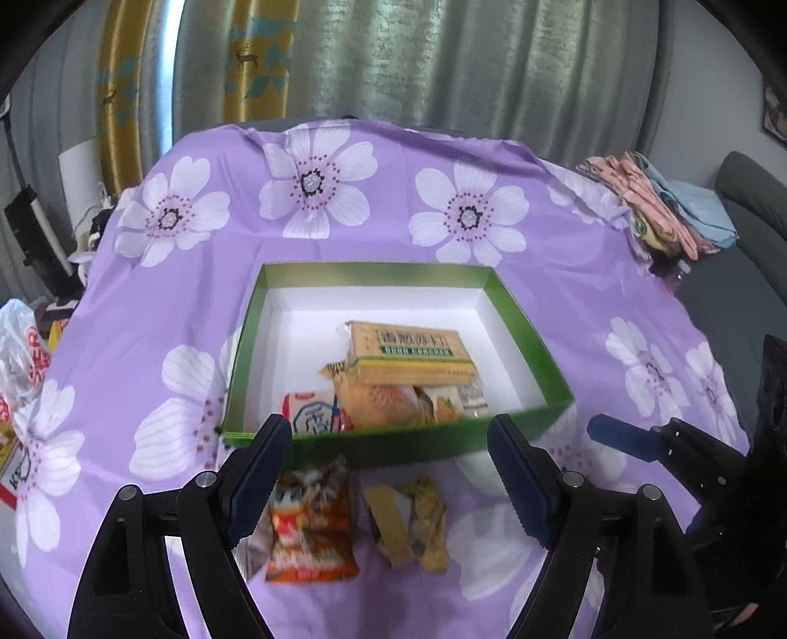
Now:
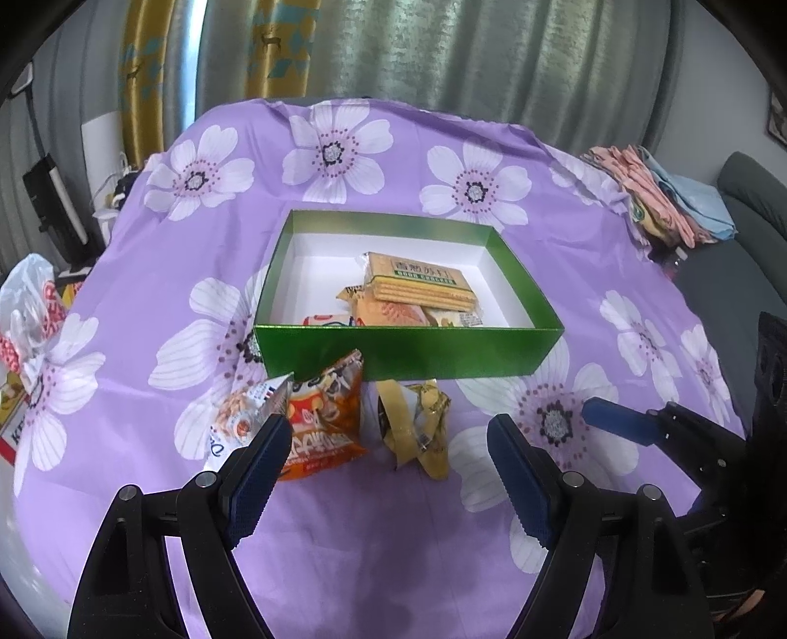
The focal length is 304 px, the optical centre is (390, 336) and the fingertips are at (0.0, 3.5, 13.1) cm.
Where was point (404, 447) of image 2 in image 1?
[398, 550]
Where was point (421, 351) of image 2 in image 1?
[415, 445]
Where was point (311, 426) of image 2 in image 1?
[298, 542]
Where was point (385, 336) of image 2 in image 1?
[374, 438]
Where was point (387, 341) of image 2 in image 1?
[376, 440]
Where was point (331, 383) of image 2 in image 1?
[315, 495]
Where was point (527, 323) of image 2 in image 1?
[533, 389]
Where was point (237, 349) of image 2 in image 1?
[216, 434]
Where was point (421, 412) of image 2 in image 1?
[416, 520]
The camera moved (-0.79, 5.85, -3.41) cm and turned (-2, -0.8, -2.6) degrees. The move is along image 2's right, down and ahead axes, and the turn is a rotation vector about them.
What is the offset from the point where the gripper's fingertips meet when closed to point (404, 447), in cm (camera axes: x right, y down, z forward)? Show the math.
In image 1: (398, 550)
Lens distortion: too large to triangulate
Depth ~ 19.3 cm
Right of the camera ~ 0.9 cm
Down from the camera ~ 7.4 cm
From the fingertips = (right, down, depth) - fingertips = (0.9, 7.4, 19.3) - (0.0, 3.5, 13.1) = (0.9, 3.9, 6.2) cm
Would closing now pinch that exact spot? no
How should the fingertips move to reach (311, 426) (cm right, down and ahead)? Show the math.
In image 1: (298, 542)
Lens distortion: too large to triangulate
Depth ~ 18.0 cm
Right of the camera ~ -5.0 cm
Down from the camera ~ 5.7 cm
From the fingertips = (right, down, depth) - fingertips = (-5.0, 5.7, 18.0) - (0.0, 3.5, 13.1) = (-5.0, 2.2, 4.9) cm
Would closing now pinch that exact spot? no
